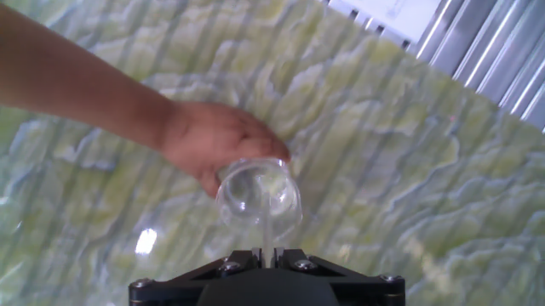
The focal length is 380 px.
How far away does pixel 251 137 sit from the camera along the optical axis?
1.418 feet

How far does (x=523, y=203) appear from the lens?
57.2 centimetres

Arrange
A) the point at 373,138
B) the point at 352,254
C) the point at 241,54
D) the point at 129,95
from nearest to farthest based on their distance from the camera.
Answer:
1. the point at 129,95
2. the point at 241,54
3. the point at 373,138
4. the point at 352,254

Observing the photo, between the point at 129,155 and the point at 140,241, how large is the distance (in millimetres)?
127

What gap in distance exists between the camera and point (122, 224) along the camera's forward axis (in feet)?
1.79

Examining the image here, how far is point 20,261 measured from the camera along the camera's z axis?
1.806 feet

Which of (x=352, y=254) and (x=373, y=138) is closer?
(x=373, y=138)

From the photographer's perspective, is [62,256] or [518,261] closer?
[62,256]

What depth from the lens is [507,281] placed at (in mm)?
597

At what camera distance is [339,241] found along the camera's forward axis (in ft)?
1.87

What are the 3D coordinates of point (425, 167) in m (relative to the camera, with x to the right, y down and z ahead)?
(0.215, 0.025, 0.552)

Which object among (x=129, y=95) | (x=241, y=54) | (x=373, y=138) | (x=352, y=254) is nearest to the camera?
(x=129, y=95)

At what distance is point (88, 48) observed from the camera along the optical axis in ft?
1.63

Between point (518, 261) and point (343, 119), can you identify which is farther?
point (518, 261)

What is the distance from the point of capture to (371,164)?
547mm

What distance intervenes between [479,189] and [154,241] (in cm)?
47.7

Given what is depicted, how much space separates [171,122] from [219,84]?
0.12 meters

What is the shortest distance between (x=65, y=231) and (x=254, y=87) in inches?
13.16

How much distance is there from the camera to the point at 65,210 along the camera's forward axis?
0.54 m

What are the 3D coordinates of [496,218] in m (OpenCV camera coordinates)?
(0.328, 0.102, 0.574)

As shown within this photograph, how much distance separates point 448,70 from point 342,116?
15.5 centimetres

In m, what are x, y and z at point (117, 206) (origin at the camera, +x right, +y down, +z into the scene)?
(-0.220, 0.081, 0.542)

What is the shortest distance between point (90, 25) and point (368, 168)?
16.30 inches
